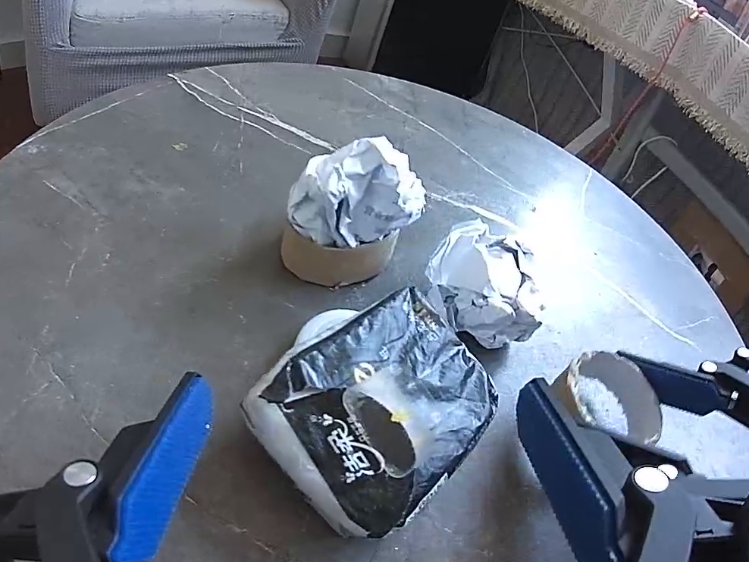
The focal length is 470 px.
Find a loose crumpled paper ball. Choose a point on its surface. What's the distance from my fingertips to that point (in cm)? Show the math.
Where the fingertips would meet: pixel (360, 379), depth ~ 13.1 cm
Loose crumpled paper ball: pixel (484, 283), depth ~ 17.2 cm
Forward = object depth - fingertip depth = 17.2 - 13.1 = 4.1 cm
Right of the fingertips ~ 4.6 cm
Down from the fingertips ~ -2.5 cm
Distance = sqrt(forward**2 + right**2 + down**2) = sqrt(4.1**2 + 4.6**2 + (-2.5)**2) = 6.6 cm
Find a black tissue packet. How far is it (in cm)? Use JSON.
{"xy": [381, 423], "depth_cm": 12.1}
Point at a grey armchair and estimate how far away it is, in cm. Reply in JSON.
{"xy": [181, 17], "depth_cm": 80.0}
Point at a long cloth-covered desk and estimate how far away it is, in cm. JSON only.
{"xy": [669, 14], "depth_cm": 63.2}
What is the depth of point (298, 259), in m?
0.19
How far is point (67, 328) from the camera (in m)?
0.14
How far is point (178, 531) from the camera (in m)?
0.11
